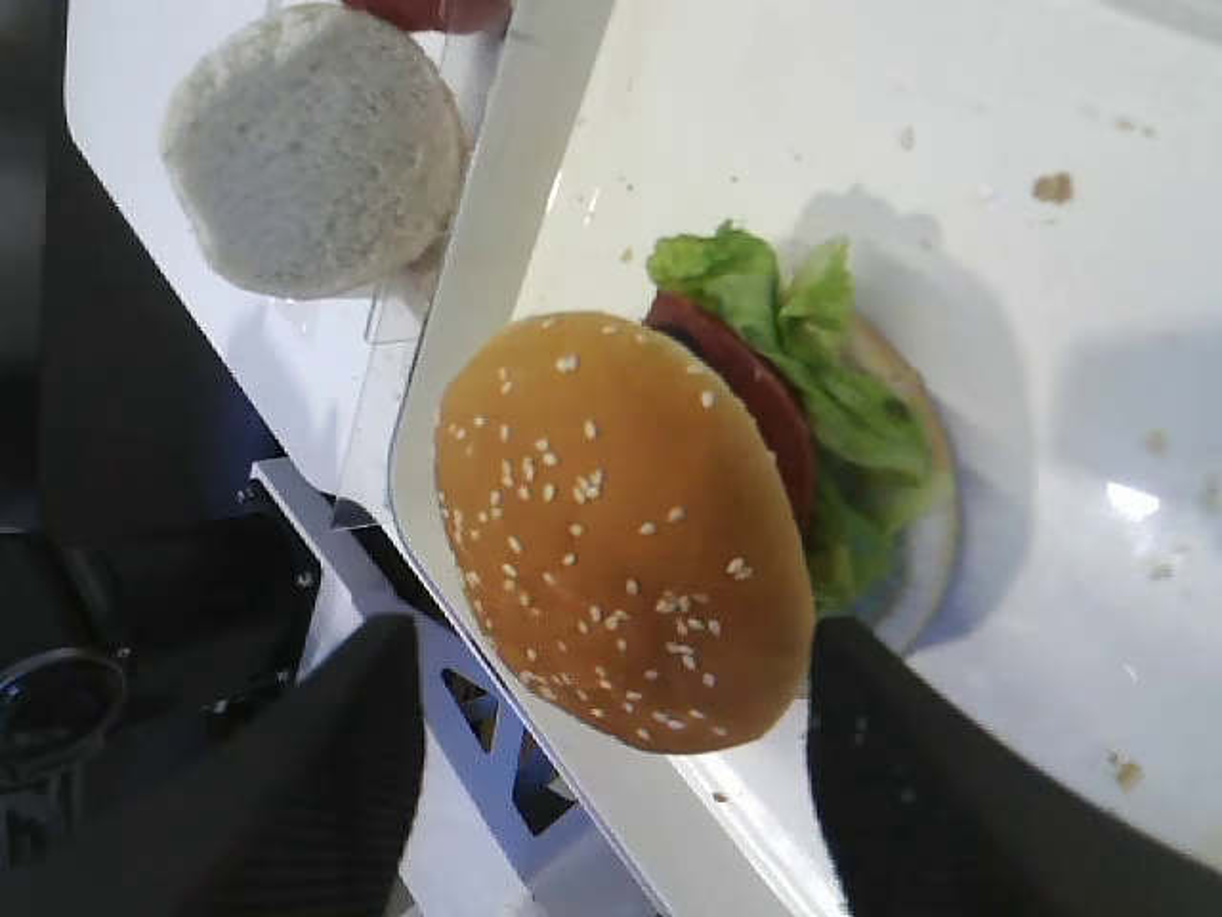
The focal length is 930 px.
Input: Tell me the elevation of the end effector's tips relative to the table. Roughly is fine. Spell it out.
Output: ten centimetres
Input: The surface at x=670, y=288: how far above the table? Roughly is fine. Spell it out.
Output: four centimetres
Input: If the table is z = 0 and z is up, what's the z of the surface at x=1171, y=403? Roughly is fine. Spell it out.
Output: zero centimetres
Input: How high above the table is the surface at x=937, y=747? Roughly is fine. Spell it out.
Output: ten centimetres
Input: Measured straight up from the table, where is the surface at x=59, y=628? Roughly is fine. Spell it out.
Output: nine centimetres
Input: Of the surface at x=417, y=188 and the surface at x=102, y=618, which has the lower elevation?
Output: the surface at x=417, y=188
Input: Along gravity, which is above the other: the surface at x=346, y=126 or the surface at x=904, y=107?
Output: the surface at x=346, y=126
